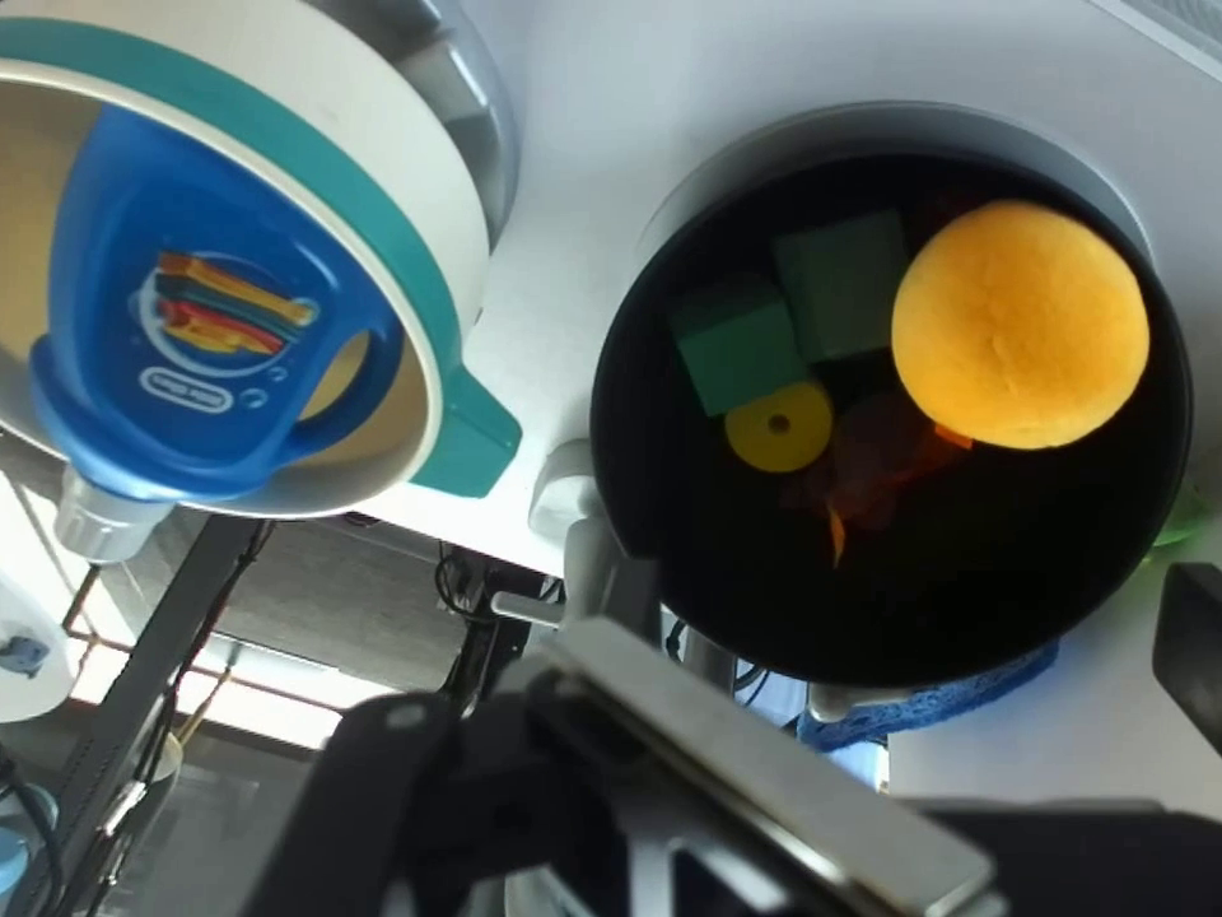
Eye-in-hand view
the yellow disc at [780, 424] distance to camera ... 12.0 inches
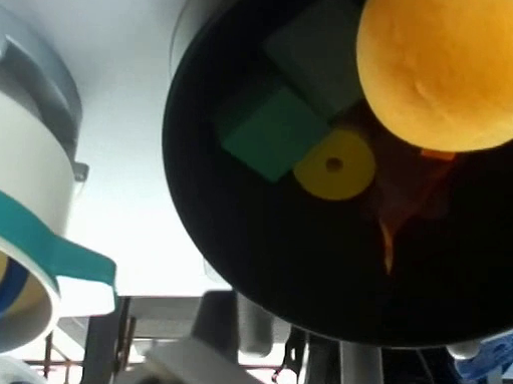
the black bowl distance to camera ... 11.9 inches
